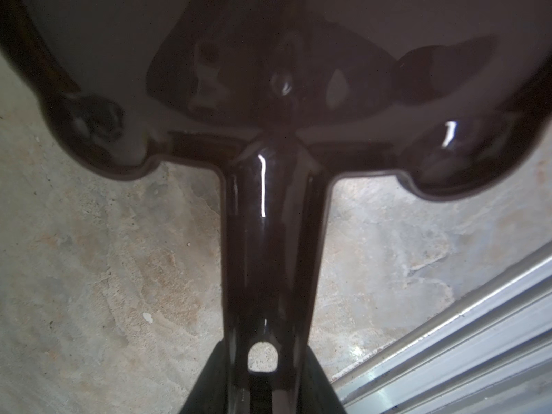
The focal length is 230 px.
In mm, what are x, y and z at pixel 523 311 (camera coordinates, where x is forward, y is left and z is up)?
(123, -123, -49)

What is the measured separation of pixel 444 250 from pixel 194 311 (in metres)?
0.141

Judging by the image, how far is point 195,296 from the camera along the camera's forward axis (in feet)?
0.448

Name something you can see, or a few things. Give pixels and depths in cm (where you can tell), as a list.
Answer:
- dustpan handle (267,251)
- tiny white fleck (147,317): 14.7 cm

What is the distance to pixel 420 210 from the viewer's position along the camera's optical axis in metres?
0.109

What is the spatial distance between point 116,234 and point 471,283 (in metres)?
0.189

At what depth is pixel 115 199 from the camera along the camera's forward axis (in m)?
0.115

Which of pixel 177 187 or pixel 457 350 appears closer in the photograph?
pixel 177 187

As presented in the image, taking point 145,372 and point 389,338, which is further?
point 145,372

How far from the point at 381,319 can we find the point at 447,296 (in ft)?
0.114

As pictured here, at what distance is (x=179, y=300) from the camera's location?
13.9cm

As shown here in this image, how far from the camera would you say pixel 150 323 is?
0.488ft

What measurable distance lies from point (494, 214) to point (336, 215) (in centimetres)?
6.6

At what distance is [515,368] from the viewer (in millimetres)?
137

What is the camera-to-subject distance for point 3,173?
113mm

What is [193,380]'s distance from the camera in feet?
0.555

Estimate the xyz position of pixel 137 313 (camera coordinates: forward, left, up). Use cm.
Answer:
(14.6, 9.4, -6.8)

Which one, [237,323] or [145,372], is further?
[145,372]
